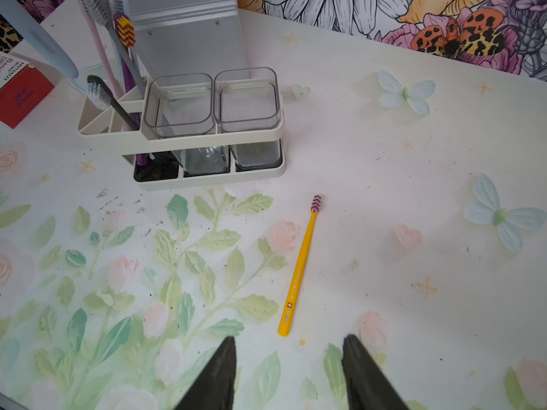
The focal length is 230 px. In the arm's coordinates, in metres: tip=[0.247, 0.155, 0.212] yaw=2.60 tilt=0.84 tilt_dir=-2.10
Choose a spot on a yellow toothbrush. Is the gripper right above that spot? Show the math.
Yellow toothbrush: at (292, 298)
Going straight down, the gripper lands at: (293, 322)
Offset right in the picture ~ -0.002 m
Offset up in the picture ~ 0.027 m
Picture right, in the arm's axes = (cos(yaw), sin(yaw)) = (cos(2.60), sin(2.60)) = (-0.857, 0.516)
Picture up, in the arm's axes = (-sin(yaw), cos(yaw)) = (-0.516, -0.857)
Move = offset right * picture right + offset up * picture up = -0.002 * (-0.857, 0.516) + 0.027 * (-0.516, -0.857) = (-0.012, -0.024) m
Goal = tip + move = (0.247, 0.155) + (-0.012, -0.024) = (0.235, 0.131) m
Length of the move = sqrt((-0.012)**2 + (-0.024)**2) = 0.027 m
Lined up (within 0.02 m)? 0.027 >= 0.02, so no
